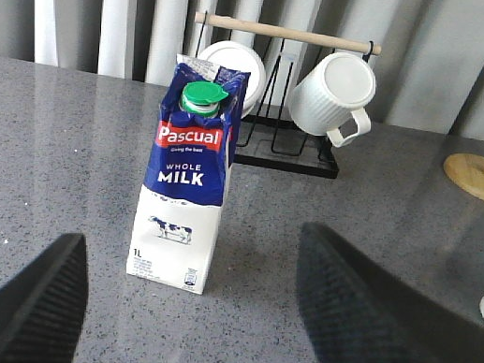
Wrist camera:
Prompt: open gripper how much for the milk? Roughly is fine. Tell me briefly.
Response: Around 6 centimeters across.

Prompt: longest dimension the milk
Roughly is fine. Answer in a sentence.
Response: I'd put the milk at 21 centimeters.

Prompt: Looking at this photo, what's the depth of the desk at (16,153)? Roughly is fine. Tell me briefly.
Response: Looks like 56 centimeters.

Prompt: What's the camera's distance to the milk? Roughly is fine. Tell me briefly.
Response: Roughly 36 centimeters from the viewpoint.

